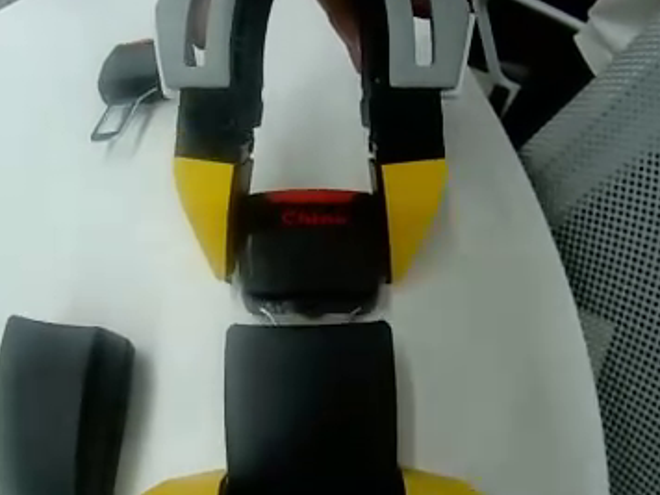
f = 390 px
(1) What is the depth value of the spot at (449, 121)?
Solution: 0.209 meters
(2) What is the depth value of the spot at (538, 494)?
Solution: 0.115 meters
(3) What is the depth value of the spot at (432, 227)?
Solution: 0.171 meters
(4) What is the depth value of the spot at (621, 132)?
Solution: 0.150 meters
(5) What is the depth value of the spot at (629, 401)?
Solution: 0.139 meters
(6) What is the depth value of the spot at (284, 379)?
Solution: 0.101 meters
